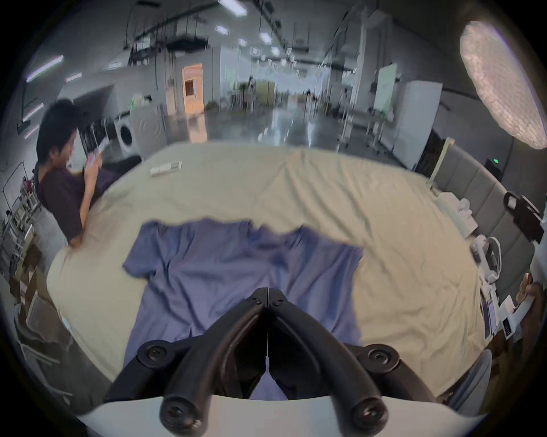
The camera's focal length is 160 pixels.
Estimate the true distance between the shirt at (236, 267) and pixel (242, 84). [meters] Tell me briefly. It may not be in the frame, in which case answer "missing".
About 6.52 m.
